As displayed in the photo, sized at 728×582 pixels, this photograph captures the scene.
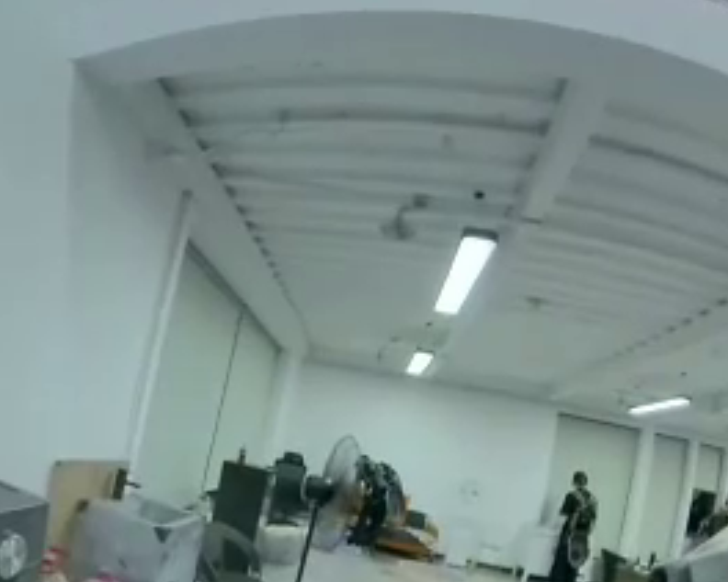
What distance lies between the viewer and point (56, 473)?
1.312 metres

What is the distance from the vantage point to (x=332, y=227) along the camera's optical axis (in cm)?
319.4

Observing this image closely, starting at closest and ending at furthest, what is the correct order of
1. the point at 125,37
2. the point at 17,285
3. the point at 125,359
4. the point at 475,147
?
the point at 17,285, the point at 125,37, the point at 125,359, the point at 475,147

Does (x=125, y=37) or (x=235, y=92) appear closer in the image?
(x=125, y=37)

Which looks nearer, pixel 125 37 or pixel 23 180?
pixel 23 180

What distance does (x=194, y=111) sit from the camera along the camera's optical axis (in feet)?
7.060

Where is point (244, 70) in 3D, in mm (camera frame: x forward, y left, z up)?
(1901, 490, 1057)

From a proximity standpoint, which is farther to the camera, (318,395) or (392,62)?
(318,395)

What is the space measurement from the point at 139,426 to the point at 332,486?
1293 mm

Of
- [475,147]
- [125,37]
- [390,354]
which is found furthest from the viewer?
[390,354]

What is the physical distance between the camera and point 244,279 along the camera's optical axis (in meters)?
3.795

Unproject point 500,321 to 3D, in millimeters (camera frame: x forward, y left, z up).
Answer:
(4304, -1341, -262)

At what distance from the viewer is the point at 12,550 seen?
12.73 inches

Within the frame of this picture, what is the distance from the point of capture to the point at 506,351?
510.7 centimetres

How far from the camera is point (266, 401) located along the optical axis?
507.2cm

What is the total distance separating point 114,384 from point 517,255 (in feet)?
8.513

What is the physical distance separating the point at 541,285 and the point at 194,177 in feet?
8.773

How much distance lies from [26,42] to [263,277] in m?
2.904

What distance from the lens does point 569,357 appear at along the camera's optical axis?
15.788 ft

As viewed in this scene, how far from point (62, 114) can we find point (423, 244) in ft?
8.011

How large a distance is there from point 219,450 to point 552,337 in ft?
11.633

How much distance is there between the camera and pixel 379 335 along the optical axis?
17.598ft

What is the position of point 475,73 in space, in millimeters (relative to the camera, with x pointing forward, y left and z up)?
(1819, -494, 908)
